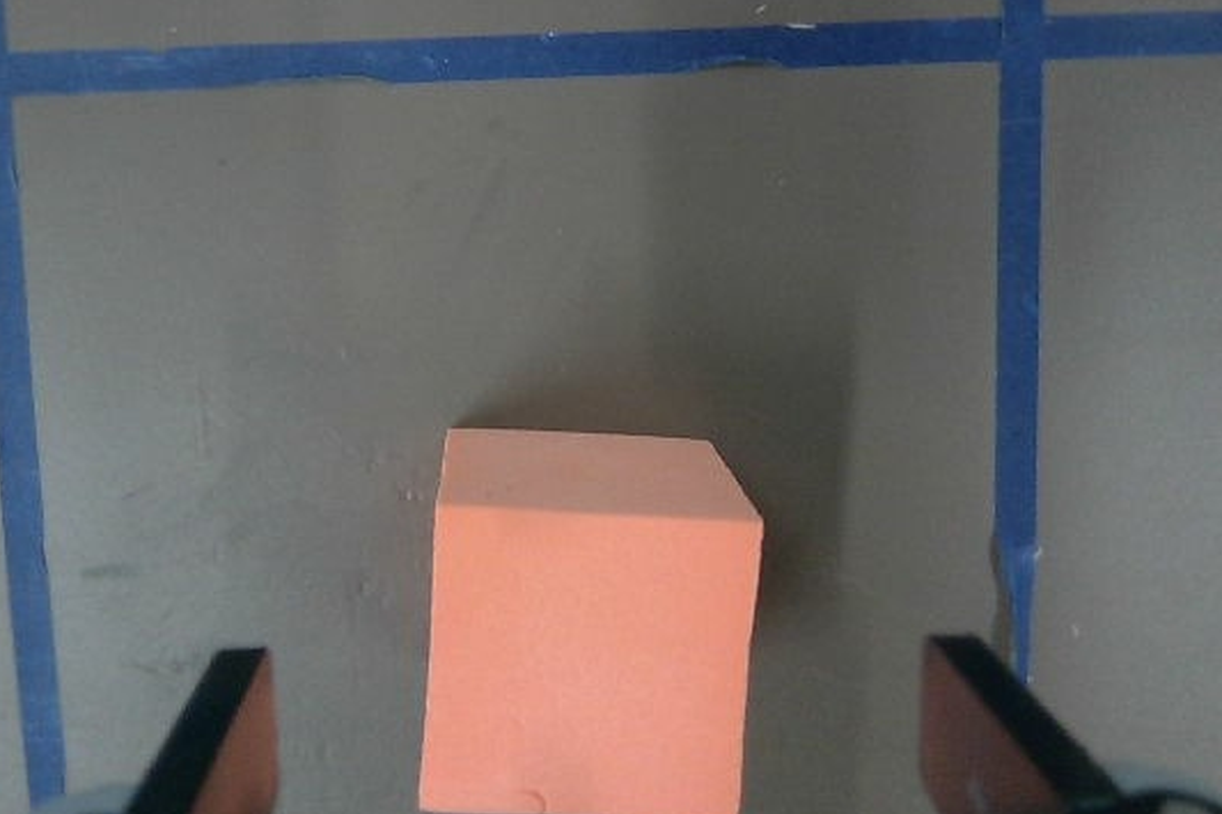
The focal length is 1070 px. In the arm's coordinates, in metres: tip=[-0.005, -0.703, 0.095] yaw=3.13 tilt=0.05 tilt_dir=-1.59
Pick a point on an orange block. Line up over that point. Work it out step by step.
Orange block: pixel (594, 556)
Where the gripper would land: (579, 595)
Gap right in the picture ≈ 0.003 m
Gap up in the picture ≈ 0.007 m
Picture right, in the arm's axes = (cos(yaw), sin(yaw)) = (cos(3.13), sin(3.13)) = (-1.000, 0.012)
Picture up, in the arm's axes = (-sin(yaw), cos(yaw)) = (-0.012, -1.000)
Move = gap right · picture right + gap up · picture up = 0.003 · (-1.000, 0.012) + 0.007 · (-0.012, -1.000) = (-0.003, -0.007) m
New position = tip + move = (-0.005, -0.703) + (-0.003, -0.007) = (-0.008, -0.710) m
Distance to move = √((-0.003)² + (-0.007)²) = 0.008 m
Already lined up (within 0.02 m)? 0.008 < 0.02, so yes
